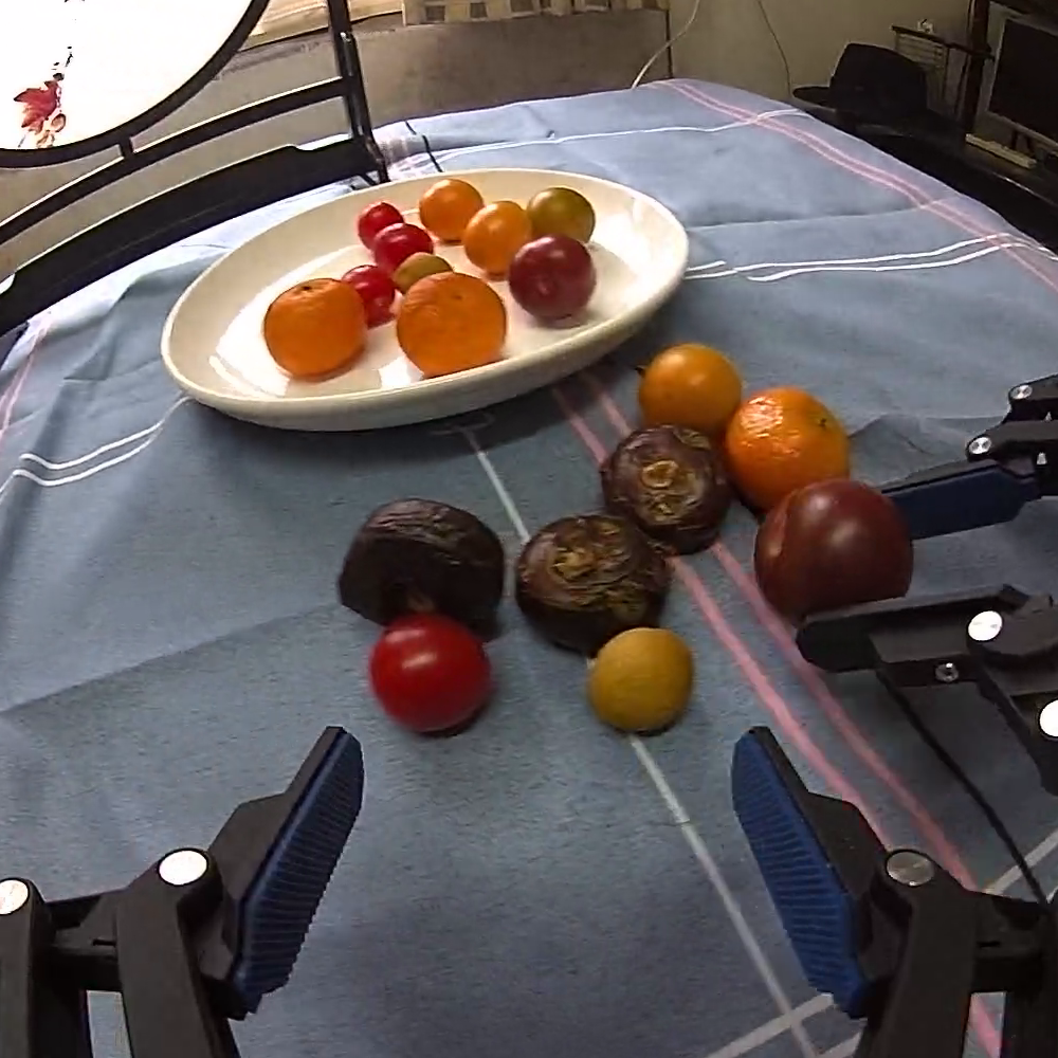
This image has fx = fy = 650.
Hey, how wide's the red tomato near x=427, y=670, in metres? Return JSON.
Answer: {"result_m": 0.030}
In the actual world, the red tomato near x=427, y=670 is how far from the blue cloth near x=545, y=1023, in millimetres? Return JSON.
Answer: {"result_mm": 88}
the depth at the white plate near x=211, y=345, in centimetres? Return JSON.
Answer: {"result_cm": 27.2}
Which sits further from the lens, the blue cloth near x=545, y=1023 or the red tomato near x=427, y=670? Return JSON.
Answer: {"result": "red tomato"}
